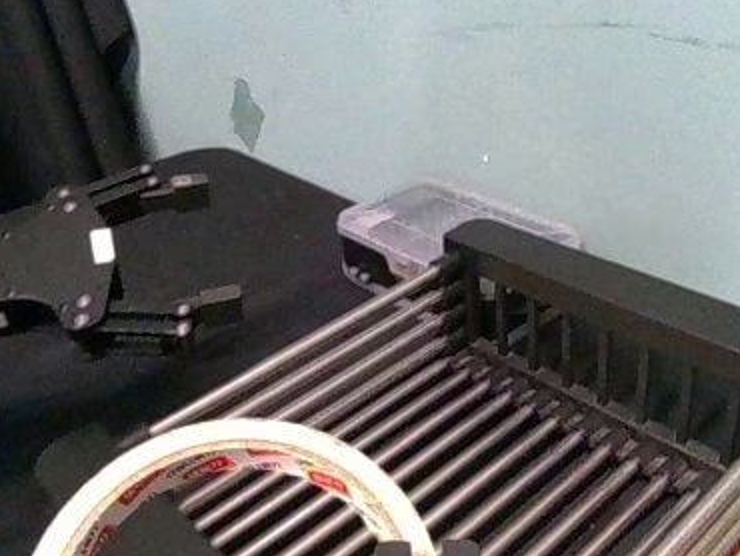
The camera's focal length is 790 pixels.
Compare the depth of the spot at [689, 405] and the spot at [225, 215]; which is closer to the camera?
spot at [689, 405]

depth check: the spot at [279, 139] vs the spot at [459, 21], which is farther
spot at [279, 139]

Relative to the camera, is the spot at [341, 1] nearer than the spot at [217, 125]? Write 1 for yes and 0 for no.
1

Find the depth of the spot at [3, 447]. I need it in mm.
473

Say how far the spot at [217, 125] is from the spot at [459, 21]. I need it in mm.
424

